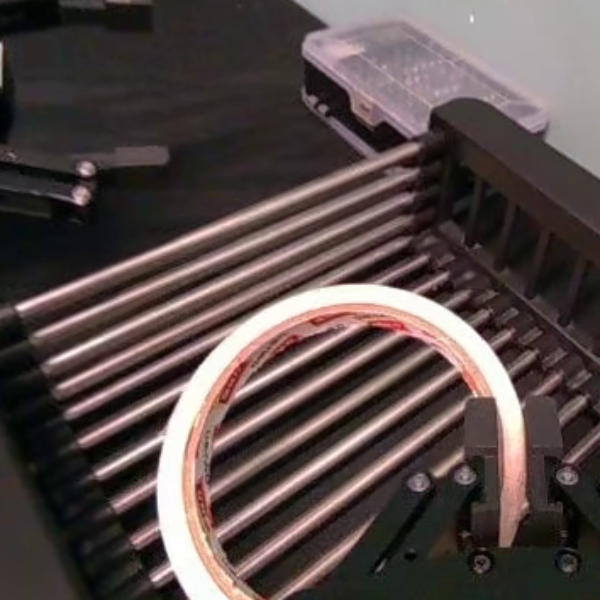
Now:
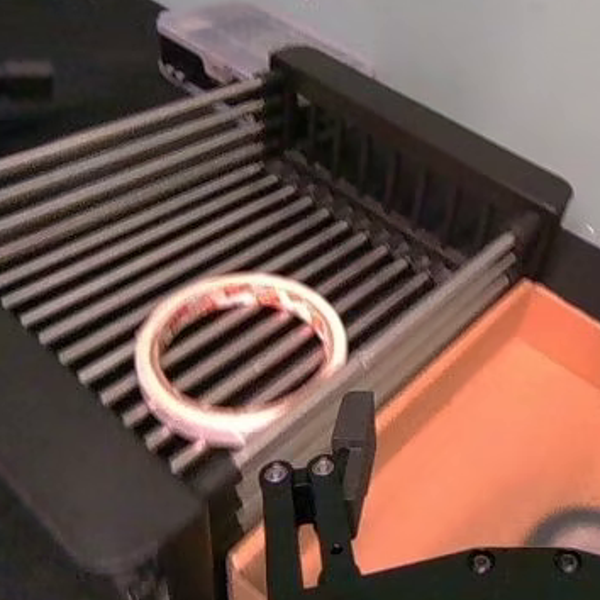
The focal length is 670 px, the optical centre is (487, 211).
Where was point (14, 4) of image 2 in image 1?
[161, 11]
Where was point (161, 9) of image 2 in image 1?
[310, 22]
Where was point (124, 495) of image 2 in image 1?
out of view
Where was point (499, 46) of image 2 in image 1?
out of view
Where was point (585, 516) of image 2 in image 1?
out of view
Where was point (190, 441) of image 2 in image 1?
out of view
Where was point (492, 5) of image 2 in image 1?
out of view
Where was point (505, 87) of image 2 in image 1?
out of view
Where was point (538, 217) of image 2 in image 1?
out of view
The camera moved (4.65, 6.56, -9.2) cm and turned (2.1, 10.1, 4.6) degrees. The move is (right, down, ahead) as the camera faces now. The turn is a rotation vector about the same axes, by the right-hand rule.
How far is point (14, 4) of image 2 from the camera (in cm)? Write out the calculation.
Match in image 1: (161, 11)
Lens distortion: too large to triangulate
Depth by eye ~ 60.1 cm
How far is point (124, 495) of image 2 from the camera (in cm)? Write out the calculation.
Match in image 1: out of view, so can't triangulate
Depth by eye ~ 18.3 cm
